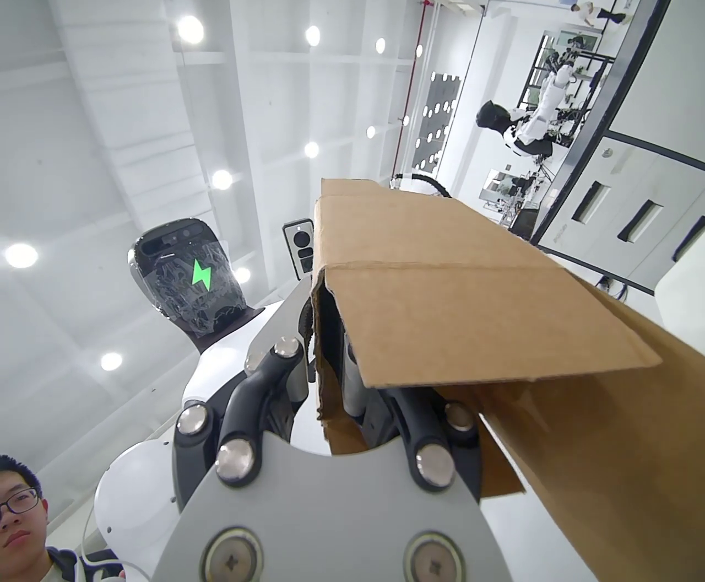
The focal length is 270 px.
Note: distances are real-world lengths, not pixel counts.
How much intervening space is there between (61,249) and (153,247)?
8.956 feet

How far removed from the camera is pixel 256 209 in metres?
3.434

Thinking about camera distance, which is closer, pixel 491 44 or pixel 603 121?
pixel 603 121

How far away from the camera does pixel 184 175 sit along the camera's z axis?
2695 millimetres

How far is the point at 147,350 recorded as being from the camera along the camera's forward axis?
3.204m

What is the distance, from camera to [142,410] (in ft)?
11.111

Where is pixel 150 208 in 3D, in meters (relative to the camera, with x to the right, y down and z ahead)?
(-1.839, -0.751, 2.556)

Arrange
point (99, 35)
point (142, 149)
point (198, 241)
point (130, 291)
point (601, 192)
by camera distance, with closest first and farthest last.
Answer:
1. point (198, 241)
2. point (601, 192)
3. point (99, 35)
4. point (142, 149)
5. point (130, 291)

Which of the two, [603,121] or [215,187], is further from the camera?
[215,187]

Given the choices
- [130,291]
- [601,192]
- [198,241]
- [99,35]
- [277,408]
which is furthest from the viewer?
[130,291]

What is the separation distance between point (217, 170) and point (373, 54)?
11.946ft

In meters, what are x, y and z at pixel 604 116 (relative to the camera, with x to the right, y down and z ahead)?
(0.630, -0.397, 0.549)

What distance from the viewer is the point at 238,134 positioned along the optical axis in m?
2.954

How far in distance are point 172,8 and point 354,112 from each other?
10.121 ft

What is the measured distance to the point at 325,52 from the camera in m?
3.616

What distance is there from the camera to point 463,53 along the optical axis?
5.608 meters

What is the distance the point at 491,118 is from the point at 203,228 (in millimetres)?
2155

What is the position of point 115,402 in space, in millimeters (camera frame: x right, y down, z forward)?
(-2669, 1405, 3098)

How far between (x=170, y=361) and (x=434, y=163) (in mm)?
7130

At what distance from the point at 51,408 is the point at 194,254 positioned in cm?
368.2

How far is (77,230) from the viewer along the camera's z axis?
7.251 feet

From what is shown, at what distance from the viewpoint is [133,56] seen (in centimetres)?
195.6
